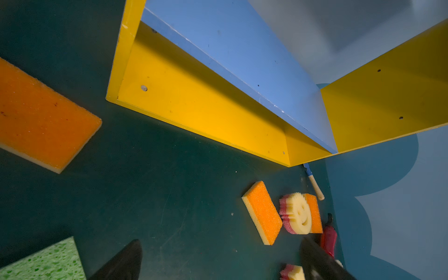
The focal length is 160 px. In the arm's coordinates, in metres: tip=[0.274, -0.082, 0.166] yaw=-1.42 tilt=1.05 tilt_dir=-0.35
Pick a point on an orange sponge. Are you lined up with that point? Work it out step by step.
Orange sponge: at (41, 116)
Going straight down, the gripper lands at: (141, 237)
Offset right in the image ≈ -0.122 m
Offset up in the image ≈ 0.111 m
Image right, in the arm's axes = (cos(yaw), sin(yaw)) = (cos(-1.42), sin(-1.42)) = (0.150, -0.989)
Image up, in the arm's axes = (-sin(yaw), cos(yaw)) = (0.989, 0.150)
Move = offset right × image right + offset up × image up = -0.122 × (0.150, -0.989) + 0.111 × (0.989, 0.150) = (0.091, 0.137) m
Target = tip + move = (0.274, -0.082) + (0.091, 0.137) = (0.365, 0.055) m
Length of the move = √(0.091² + 0.137²) = 0.164 m
Lined up (within 0.02 m)? 0.164 ≥ 0.02, so no
